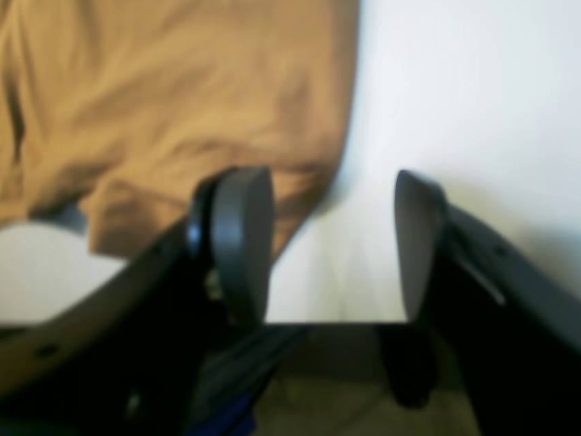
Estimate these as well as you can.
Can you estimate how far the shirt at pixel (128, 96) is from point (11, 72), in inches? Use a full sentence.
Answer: The distance separating point (11, 72) and the shirt at pixel (128, 96) is roughly 5.9 in.
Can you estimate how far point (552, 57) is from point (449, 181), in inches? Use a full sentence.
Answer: The distance separating point (449, 181) and point (552, 57) is roughly 2.1 in.
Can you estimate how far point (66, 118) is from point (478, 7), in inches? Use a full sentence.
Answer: The distance separating point (478, 7) and point (66, 118) is roughly 10.7 in.
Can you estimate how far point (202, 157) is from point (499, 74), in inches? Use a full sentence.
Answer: The distance separating point (499, 74) and point (202, 157) is roughly 5.9 in.
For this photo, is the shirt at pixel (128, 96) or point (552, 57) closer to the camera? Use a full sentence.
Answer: Between the shirt at pixel (128, 96) and point (552, 57), the one more in the foreground is point (552, 57).
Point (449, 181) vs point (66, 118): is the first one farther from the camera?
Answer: Nope.
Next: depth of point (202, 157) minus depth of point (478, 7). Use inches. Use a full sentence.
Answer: The range offset of point (202, 157) beyond point (478, 7) is 3.3 in.
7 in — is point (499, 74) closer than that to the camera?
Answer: Yep.
